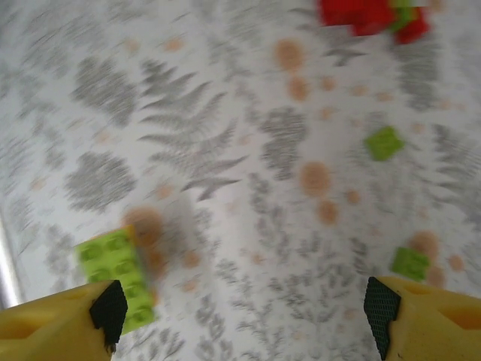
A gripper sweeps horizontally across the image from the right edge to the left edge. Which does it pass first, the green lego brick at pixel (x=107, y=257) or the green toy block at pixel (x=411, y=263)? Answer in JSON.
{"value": "the green toy block"}
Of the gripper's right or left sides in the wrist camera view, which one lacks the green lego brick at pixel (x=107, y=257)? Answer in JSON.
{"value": "right"}
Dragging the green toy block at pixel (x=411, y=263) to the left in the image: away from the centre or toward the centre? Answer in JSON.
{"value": "toward the centre"}
